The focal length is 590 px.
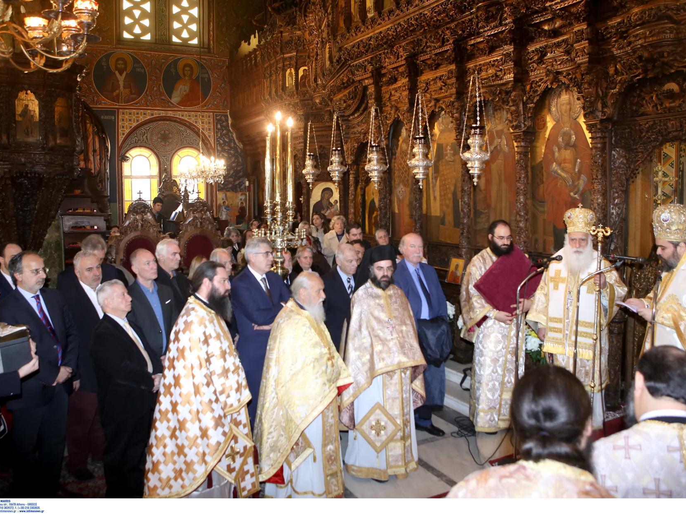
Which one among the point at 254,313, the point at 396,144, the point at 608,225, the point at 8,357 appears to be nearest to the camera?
the point at 8,357

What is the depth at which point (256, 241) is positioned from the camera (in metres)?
4.51

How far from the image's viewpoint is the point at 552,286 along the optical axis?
4.76 meters

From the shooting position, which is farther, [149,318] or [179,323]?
[149,318]

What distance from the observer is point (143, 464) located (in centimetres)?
463

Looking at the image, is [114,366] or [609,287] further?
[609,287]

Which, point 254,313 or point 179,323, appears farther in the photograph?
point 254,313

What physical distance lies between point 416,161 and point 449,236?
1.99 metres

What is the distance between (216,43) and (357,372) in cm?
1923

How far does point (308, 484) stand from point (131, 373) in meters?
1.27

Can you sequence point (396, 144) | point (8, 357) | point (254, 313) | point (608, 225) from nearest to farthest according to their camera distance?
1. point (8, 357)
2. point (254, 313)
3. point (608, 225)
4. point (396, 144)

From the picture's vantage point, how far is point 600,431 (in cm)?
453

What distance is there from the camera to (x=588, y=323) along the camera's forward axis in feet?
15.3

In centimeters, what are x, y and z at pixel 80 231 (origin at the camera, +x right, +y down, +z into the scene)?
(-631, -62, 1443)

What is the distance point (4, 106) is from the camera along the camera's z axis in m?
11.6

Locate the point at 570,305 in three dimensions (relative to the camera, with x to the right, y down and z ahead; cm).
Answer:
(180, 38, 465)

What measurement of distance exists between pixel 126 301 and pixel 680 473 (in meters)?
2.99

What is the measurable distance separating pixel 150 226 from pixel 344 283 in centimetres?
419

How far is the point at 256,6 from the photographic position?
21.3m

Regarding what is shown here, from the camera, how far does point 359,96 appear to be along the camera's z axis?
1061 centimetres

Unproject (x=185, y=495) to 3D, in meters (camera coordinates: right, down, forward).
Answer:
(-0.86, 1.31, 3.27)

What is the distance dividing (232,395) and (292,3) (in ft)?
48.9

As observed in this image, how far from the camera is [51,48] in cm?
1231
